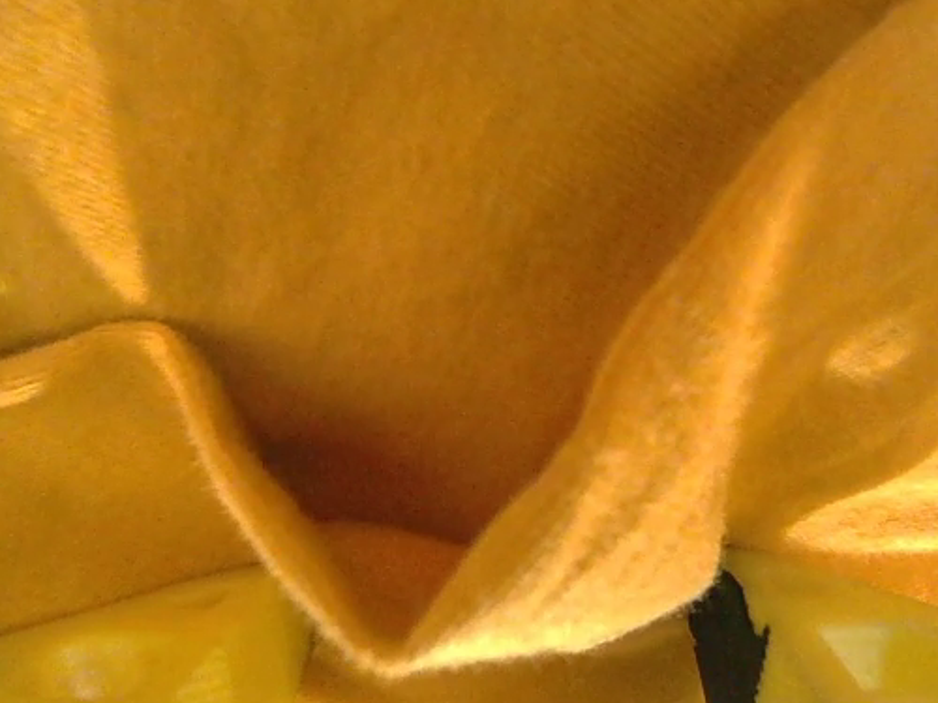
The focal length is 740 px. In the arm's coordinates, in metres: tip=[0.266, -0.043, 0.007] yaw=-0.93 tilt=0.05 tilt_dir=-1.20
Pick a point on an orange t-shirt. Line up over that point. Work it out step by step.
Orange t-shirt: at (468, 197)
Going straight down, the gripper lands at: (503, 586)
Offset right in the picture ≈ -0.002 m
Offset up in the picture ≈ 0.051 m
Picture right, in the arm's axes = (cos(yaw), sin(yaw)) = (cos(-0.93), sin(-0.93)) = (0.598, -0.802)
Picture up, in the arm's axes = (-sin(yaw), cos(yaw)) = (0.802, 0.598)
Move = offset right × picture right + offset up × picture up = -0.002 × (0.598, -0.802) + 0.051 × (0.802, 0.598) = (0.040, 0.032) m
Target = tip + move = (0.266, -0.043) + (0.040, 0.032) = (0.306, -0.011) m
Length of the move = √(0.040² + 0.032²) = 0.051 m
Already lined up (within 0.02 m)? 0.051 ≥ 0.02, so no
